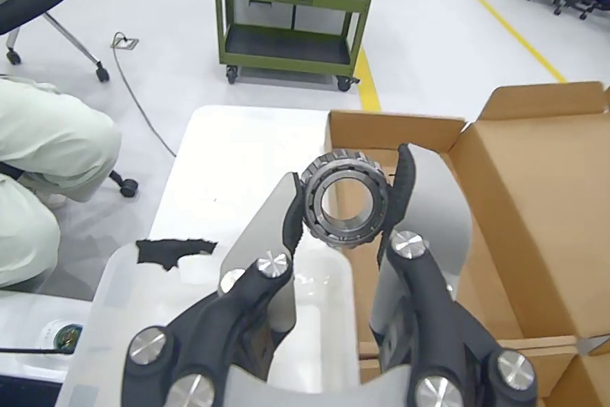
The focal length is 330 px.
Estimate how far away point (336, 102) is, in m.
1.585
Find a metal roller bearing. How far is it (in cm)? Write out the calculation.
Pixel: (338, 165)
Edges: (342, 149), (349, 247)
Apparent size = sqrt((349 - 342)^2 + (247 - 149)^2) = 98 px
Real size ≈ 3.9 cm
Depth = focal length * real size / apparent size = 330 * 3.9 / 98 = 13.1 cm
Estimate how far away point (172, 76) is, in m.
1.541
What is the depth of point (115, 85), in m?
1.440
